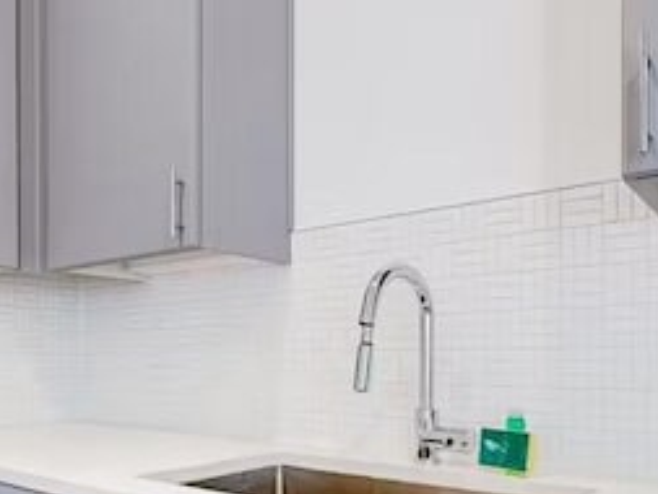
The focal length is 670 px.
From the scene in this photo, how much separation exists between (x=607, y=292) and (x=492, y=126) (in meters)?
0.43

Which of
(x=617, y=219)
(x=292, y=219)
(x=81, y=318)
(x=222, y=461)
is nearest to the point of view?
(x=617, y=219)

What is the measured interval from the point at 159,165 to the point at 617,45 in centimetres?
100

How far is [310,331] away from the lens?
5.48 ft

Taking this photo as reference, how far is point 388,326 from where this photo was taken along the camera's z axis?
60.0 inches

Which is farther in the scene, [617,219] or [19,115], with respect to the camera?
[19,115]

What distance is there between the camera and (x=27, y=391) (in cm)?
223

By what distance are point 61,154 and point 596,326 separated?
4.68 feet

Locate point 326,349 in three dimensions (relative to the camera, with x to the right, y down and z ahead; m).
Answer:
(0.00, 0.26, 1.63)

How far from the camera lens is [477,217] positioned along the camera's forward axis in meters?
1.41

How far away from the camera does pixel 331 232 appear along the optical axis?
5.45 ft

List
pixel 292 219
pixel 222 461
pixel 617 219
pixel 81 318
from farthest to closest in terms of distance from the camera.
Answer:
1. pixel 81 318
2. pixel 292 219
3. pixel 222 461
4. pixel 617 219

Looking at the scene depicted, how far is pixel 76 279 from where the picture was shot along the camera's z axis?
2.37 meters

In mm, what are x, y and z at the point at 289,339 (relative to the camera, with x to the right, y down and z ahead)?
(-90, 245, 1714)

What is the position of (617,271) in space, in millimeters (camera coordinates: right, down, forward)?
(532, 49, 1188)

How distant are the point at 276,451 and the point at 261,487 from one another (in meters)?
0.09

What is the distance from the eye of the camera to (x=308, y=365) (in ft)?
5.45

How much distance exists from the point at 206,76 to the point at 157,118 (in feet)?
0.51

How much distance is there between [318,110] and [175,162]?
373mm

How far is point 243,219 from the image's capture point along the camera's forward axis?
1.63 m

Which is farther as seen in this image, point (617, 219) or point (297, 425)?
point (297, 425)

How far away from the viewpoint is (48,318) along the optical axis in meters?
2.33

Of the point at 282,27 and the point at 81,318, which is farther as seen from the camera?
the point at 81,318
